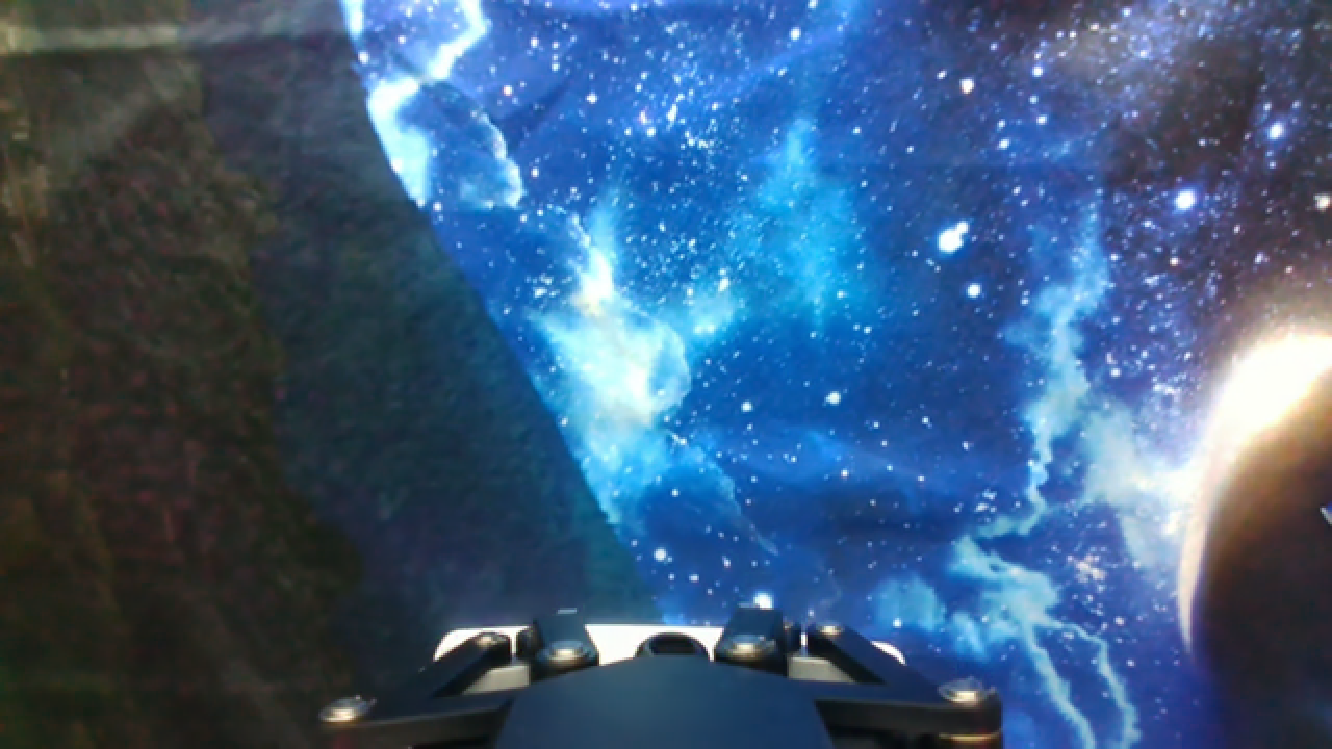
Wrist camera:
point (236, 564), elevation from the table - 0cm.
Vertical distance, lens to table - 30cm.
